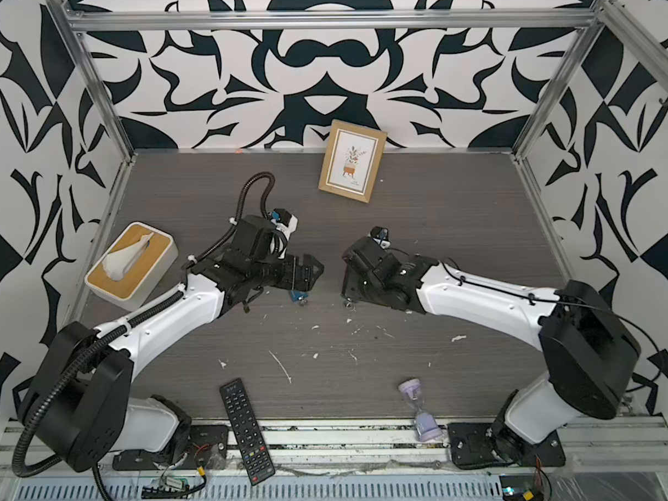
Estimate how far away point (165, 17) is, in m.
0.953
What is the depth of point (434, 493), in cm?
71.7
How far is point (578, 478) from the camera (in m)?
0.727
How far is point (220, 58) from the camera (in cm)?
105.4
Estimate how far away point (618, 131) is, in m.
0.904
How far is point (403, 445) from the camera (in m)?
0.767
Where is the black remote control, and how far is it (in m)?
(257, 461), 0.730 m
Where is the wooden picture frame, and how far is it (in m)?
(351, 158), 1.097 m
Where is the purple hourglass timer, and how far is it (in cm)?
(428, 431), 74.7 cm
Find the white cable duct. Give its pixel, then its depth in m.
(60, 489), 0.714 m
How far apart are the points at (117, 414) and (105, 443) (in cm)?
3.6
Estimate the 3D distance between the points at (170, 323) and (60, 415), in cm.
14.0
